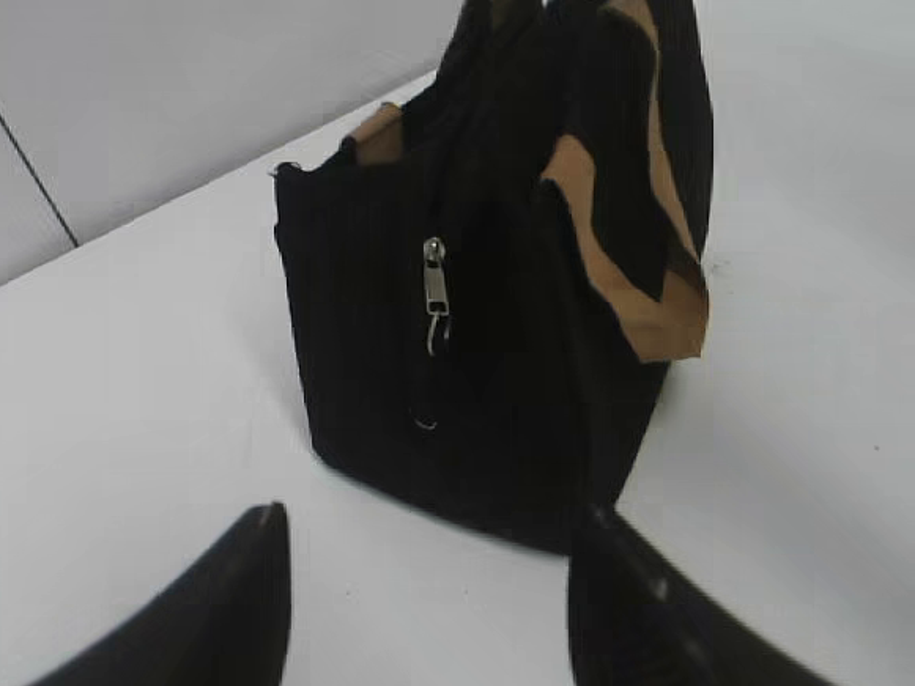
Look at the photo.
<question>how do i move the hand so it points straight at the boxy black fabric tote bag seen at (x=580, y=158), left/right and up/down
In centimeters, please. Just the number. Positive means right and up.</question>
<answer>[5.4, 4.2]</answer>
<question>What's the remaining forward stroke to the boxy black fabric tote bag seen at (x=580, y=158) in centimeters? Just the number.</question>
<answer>17.5</answer>
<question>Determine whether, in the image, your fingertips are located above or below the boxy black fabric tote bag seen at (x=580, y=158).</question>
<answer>below</answer>
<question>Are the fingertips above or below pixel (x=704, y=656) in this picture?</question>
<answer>above</answer>
